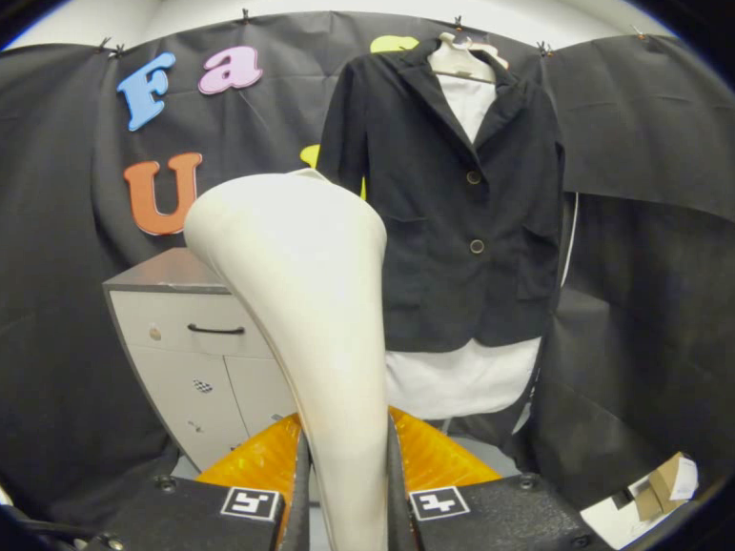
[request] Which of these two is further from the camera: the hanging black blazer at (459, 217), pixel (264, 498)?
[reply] hanging black blazer at (459, 217)
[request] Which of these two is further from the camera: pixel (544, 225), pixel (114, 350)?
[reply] pixel (114, 350)
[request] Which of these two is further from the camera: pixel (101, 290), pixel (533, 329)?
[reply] pixel (101, 290)
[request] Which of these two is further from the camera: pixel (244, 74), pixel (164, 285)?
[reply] pixel (244, 74)
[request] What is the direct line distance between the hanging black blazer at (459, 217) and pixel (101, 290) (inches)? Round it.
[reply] 44
